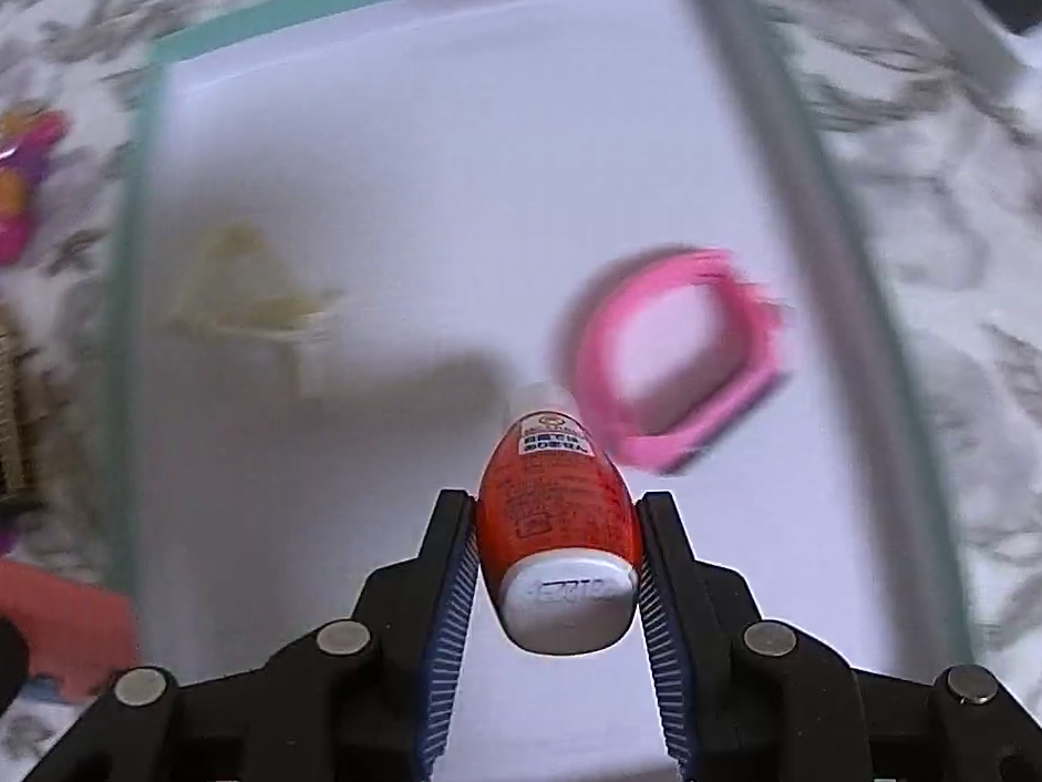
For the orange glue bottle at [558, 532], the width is 2.7 cm.
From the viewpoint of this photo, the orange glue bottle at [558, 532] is 10.0 cm away.
